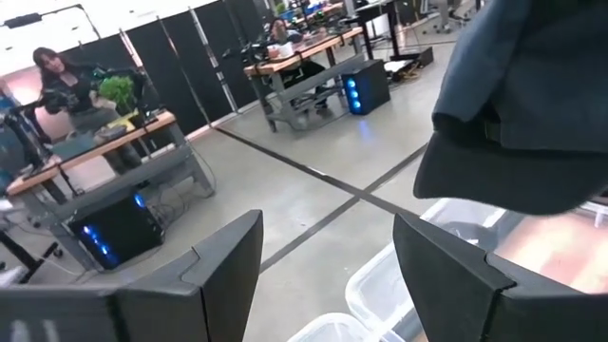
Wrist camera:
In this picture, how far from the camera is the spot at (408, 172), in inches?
87.6 inches
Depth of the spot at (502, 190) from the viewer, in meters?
0.247 meters
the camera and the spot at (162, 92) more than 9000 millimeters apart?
no
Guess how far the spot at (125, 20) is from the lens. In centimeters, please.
331.8 centimeters
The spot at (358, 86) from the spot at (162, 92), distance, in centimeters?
280.5 centimeters
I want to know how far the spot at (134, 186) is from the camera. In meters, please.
2.540 meters
